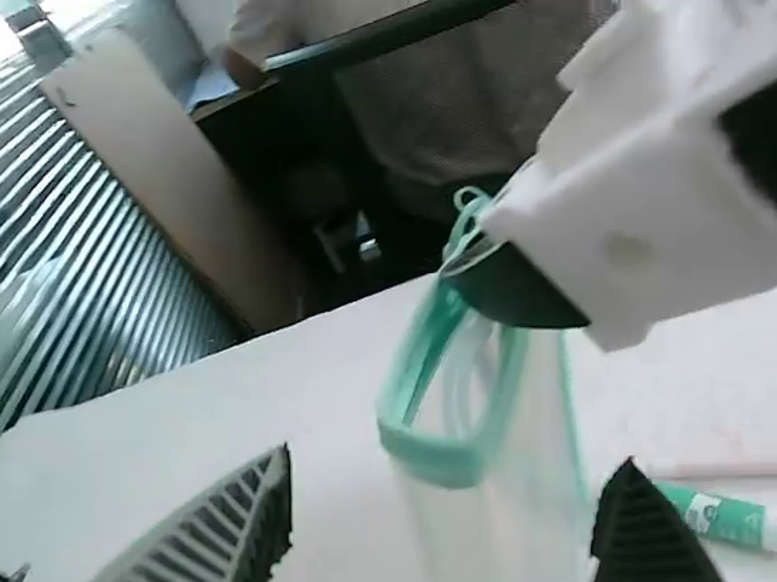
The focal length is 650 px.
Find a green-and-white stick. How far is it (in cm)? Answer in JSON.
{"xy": [726, 517], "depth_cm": 30.4}
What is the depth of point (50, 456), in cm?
53.6
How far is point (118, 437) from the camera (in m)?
0.521
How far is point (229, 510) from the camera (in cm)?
11.1
